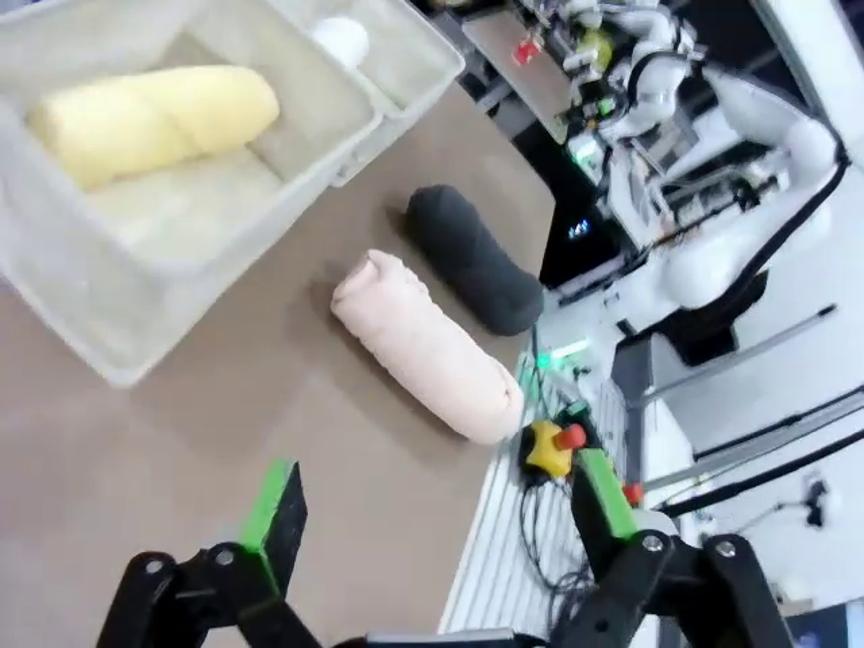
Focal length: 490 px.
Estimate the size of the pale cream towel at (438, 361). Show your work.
True span ≈ 21.6 cm
Edge pixels: (352, 271), (509, 435)
Span in the image = √((509 − 352)² + (435 − 271)²) = 227 px
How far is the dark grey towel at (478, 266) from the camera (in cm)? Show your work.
True span ≈ 21.3 cm
Edge pixels: (414, 192), (530, 326)
Span in the image = √((530 − 414)² + (326 − 192)²) = 177 px
Distance from the camera = focal length × true span / span in the image = 490 × 21.3 / 177 = 59.0 cm
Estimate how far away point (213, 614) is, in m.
0.086
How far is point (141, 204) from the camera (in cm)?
33.4
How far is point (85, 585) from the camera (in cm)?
20.6
